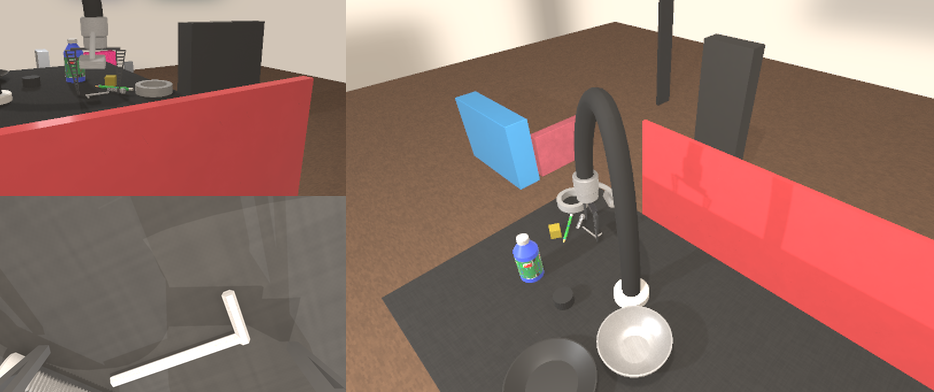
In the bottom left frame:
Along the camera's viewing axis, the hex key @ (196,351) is 11 centimeters out.
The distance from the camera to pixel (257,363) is 11 centimeters.
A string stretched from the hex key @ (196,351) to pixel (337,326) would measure 6 centimeters.
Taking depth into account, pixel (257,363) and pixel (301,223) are 6 centimeters apart.
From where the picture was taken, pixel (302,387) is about 12 centimeters away.
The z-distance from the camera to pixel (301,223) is 9 centimeters.
